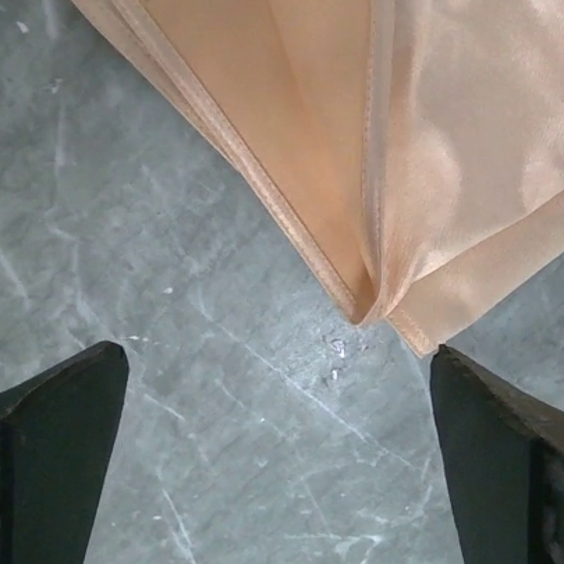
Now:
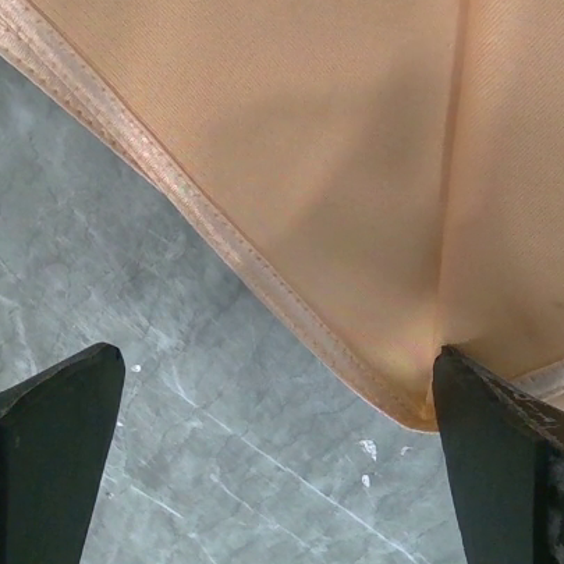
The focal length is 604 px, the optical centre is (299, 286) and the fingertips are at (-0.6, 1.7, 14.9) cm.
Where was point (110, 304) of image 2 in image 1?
[157, 238]
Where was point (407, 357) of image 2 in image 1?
[369, 265]
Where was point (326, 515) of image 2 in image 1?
[302, 407]
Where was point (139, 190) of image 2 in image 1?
[196, 151]
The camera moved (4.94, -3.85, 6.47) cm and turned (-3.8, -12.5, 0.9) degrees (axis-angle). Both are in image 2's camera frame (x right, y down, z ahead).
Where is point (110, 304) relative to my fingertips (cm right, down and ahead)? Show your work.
Same point in image 1: (157, 238)
Lens distortion: small
Corrected for the turn = (157, 238) rotated by (3.8, 12.5, -0.9) degrees = (290, 200)
Disparity in x = 290 - 110 = 180 px
Pixels from centre = 290 - 299 = -9 px
Depth = (focal length * move right - pixels from centre * move ahead) / disparity = (604 * 4.94 - (-9) * 6.47) / 180 = (2983.76 - (-58.23)) / 180 = 3041.99 / 180 = 16.9 cm
Right of the camera = (x - centre x) * depth / focal length = (110 - 299) * 16.9 / 604 = -5.3 cm
Down from the camera = (y - centre y) * depth / focal length = (304 - 286) * 16.9 / 604 = 0.5 cm
From the fingertips = (right, down, depth) - fingertips = (-5.3, 0.5, 16.9) - (-0.6, 1.7, 14.9) = (-4.7, -1.2, 2.0) cm
Between the fingers? no
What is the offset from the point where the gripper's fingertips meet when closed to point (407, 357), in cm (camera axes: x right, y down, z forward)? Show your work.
Same point in image 1: (369, 265)
Lens distortion: small
Corrected for the turn = (369, 265) rotated by (3.8, 12.5, -0.9) degrees = (508, 220)
Disparity in y = 220 - 357 = -137 px
Pixels from centre = 220 - 286 = -66 px
Depth = (focal length * move down - pixels from centre * move ahead) / disparity = (604 * (-3.85) - (-66) * 6.47) / (-137) = (-2325.4 - (-427.02)) / (-137) = -1898.38 / (-137) = 13.9 cm
Right of the camera = (x - centre x) * depth / focal length = (407 - 299) * 13.9 / 604 = 2.5 cm
Down from the camera = (y - centre y) * depth / focal length = (357 - 286) * 13.9 / 604 = 1.6 cm
From the fingertips = (right, down, depth) - fingertips = (2.5, 1.6, 13.9) - (-0.6, 1.7, 14.9) = (3.1, -0.1, -1.0) cm
Between the fingers? maybe
